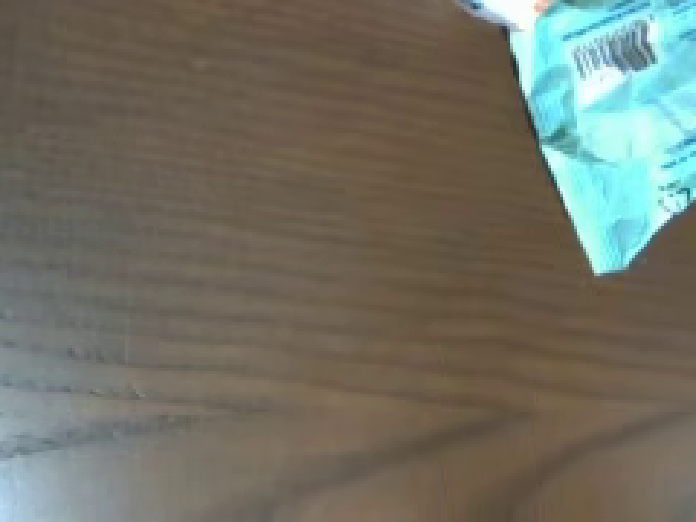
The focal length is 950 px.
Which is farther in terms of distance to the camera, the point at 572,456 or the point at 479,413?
the point at 572,456

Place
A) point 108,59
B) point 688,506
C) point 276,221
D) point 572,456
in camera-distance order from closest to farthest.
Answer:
point 108,59
point 276,221
point 572,456
point 688,506

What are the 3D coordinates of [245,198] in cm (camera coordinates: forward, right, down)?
(25.4, -2.8, -1.7)

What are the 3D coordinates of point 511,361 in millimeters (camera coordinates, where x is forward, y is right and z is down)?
(318, 53, 33)

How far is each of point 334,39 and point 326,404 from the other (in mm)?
108

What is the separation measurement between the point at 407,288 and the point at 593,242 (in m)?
0.060

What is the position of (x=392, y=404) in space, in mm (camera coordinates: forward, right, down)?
(299, 13, 45)

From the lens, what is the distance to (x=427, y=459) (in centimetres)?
31.4

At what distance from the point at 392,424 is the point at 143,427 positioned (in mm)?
83

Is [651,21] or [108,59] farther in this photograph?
[651,21]

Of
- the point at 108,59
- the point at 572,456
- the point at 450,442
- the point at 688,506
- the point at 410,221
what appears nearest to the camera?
the point at 108,59

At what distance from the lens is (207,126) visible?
243 millimetres

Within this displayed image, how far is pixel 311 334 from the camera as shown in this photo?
277 mm

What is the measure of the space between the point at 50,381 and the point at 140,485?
4.4 centimetres

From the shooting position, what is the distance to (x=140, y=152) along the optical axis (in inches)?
9.29

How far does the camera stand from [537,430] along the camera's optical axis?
33.3cm

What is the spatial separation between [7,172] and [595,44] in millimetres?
159

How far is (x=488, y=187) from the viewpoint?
0.956 ft

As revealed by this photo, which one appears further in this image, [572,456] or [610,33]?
[572,456]

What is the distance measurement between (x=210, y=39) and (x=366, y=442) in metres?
0.136

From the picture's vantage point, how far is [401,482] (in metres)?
0.312

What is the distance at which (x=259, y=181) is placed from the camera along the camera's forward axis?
0.254 meters

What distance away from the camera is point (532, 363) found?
12.69 inches
